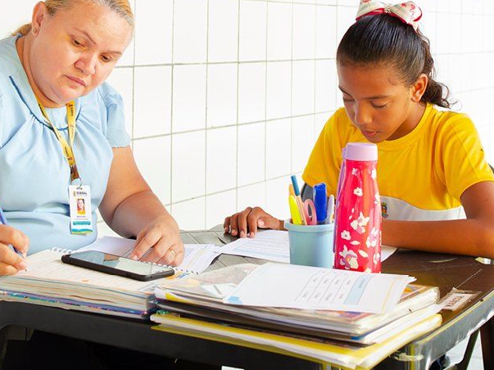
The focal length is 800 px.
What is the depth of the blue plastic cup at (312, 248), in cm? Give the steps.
Edges: (288, 244), (333, 244)
Actual size across the line of sight: about 8.0 cm
Size in the image = 333 - 288 = 45 px
Depth = focal length * actual size / size in the image = 800 * 8.0 / 45 = 142.2 cm
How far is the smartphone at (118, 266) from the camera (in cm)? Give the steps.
Edges: (65, 254), (170, 276)
Actual size across the line of sight: about 17.7 cm
Size in the image = sqrt((170 - 65)^2 + (276 - 254)^2) = 107 px
Depth = focal length * actual size / size in the image = 800 * 17.7 / 107 = 132.3 cm
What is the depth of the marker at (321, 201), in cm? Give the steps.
Edges: (319, 183), (322, 224)
Actual size across the line of sight: about 7.4 cm
Size in the image = sqrt((322 - 319)^2 + (224 - 183)^2) = 41 px
Depth = focal length * actual size / size in the image = 800 * 7.4 / 41 = 144.4 cm
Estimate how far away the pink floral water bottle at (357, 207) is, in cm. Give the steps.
Edges: (358, 143), (357, 271)
Actual size across the line of sight: about 21.7 cm
Size in the image = sqrt((358 - 357)^2 + (271 - 143)^2) = 128 px
Depth = focal length * actual size / size in the image = 800 * 21.7 / 128 = 135.6 cm
